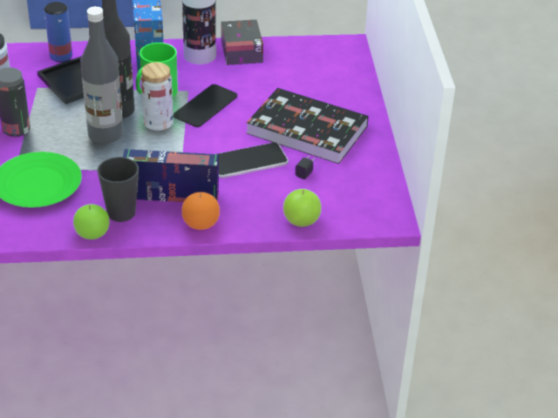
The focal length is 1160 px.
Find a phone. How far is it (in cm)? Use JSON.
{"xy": [205, 105], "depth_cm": 256.1}
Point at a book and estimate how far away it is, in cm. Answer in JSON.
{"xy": [307, 124], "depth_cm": 248.4}
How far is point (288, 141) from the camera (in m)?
2.462
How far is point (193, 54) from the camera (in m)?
2.685
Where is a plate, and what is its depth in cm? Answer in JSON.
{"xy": [38, 178], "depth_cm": 235.9}
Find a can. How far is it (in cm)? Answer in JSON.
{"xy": [58, 31], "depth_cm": 263.3}
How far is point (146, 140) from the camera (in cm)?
247.3
